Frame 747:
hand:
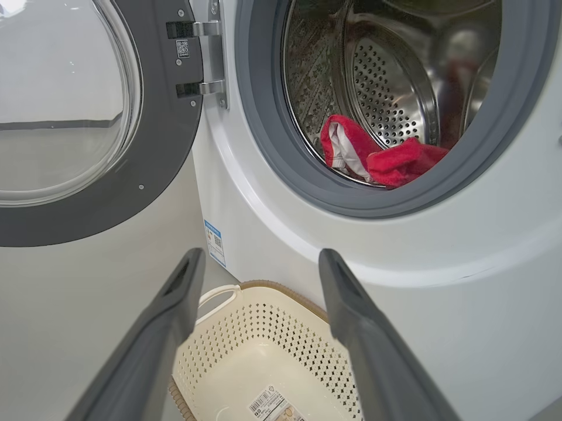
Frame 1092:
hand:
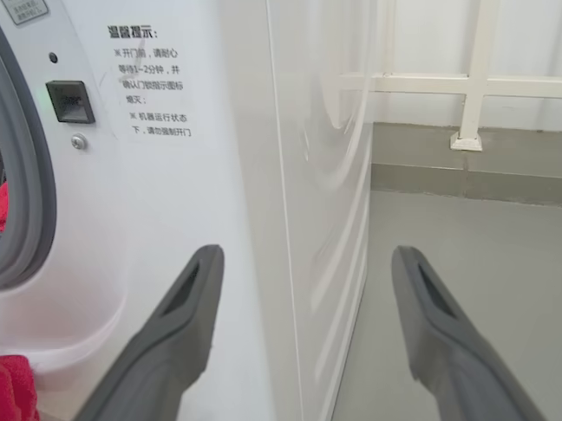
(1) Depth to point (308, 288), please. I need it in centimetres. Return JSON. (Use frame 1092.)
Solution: {"result_cm": 34.4}
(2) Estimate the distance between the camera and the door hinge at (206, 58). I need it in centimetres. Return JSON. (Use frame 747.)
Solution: {"result_cm": 44.0}
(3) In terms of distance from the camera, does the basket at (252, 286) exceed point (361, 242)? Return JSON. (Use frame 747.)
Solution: {"result": true}
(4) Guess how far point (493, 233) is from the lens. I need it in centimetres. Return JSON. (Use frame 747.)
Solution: {"result_cm": 26.7}
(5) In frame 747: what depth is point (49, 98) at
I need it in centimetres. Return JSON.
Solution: {"result_cm": 33.5}
